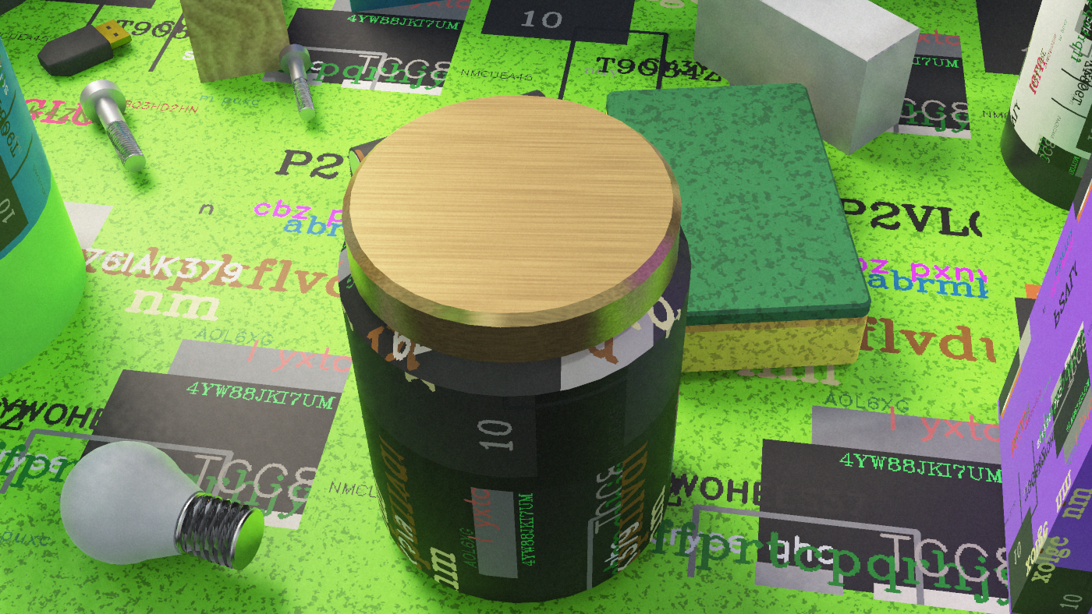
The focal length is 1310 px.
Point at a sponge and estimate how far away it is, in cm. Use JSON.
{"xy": [756, 226], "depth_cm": 39.9}
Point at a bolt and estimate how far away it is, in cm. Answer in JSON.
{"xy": [297, 69], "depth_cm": 48.7}
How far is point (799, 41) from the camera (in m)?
0.453
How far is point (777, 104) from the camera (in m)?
0.439
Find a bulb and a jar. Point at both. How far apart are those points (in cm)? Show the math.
Bulb: pixel (152, 511), depth: about 33.3 cm
Jar: pixel (517, 341), depth: about 26.7 cm
Gap across the image: about 10.4 cm
Depth gap = 33.3 - 26.7 = 6.6 cm
Straight-line distance = sqrt(gap across the image^2 + depth gap^2) = sqrt(10.4^2 + 6.6^2) = 12.3 cm
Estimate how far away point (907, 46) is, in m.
0.446
